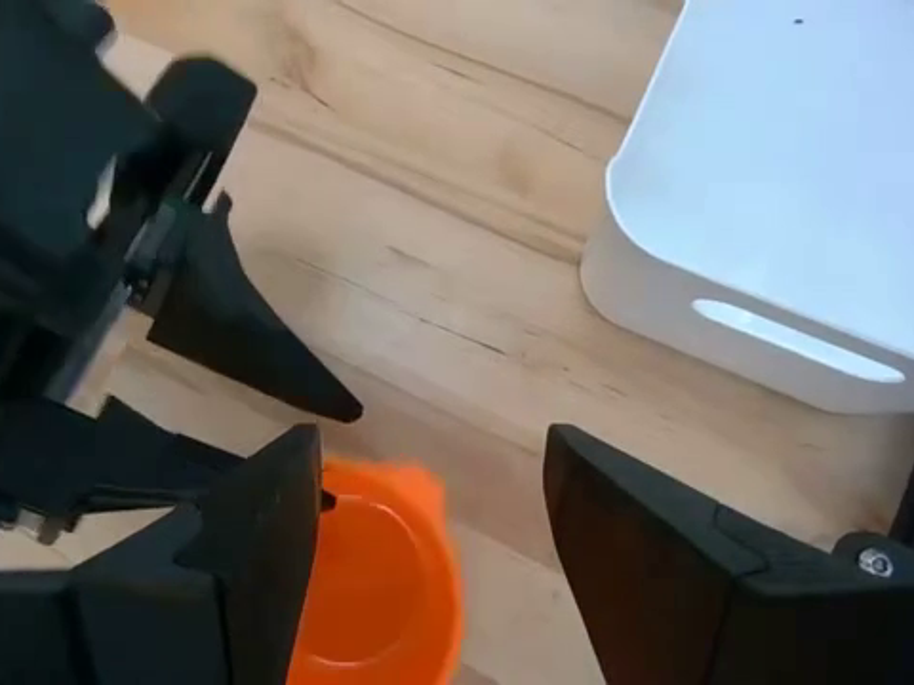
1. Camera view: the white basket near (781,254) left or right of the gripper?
Right.
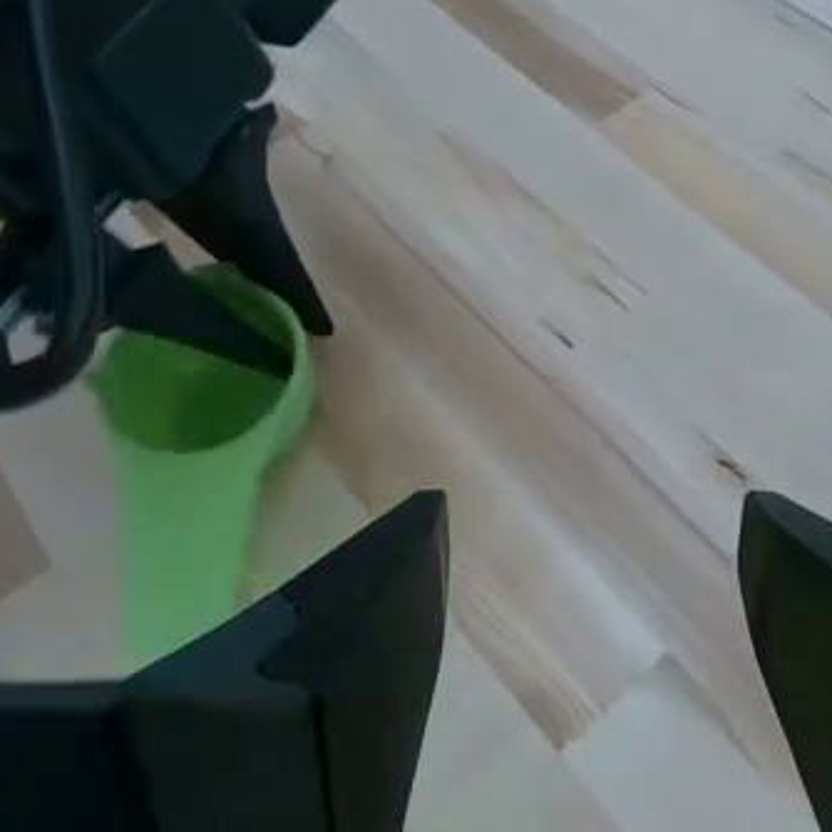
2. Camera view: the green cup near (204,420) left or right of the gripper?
Left.
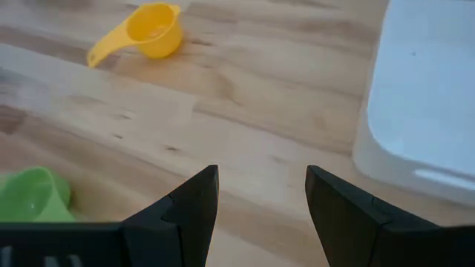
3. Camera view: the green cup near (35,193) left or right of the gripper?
Left.
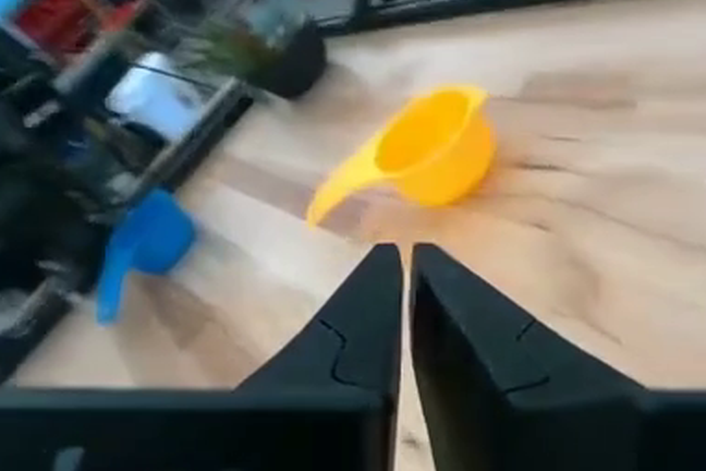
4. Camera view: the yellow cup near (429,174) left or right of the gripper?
Right.
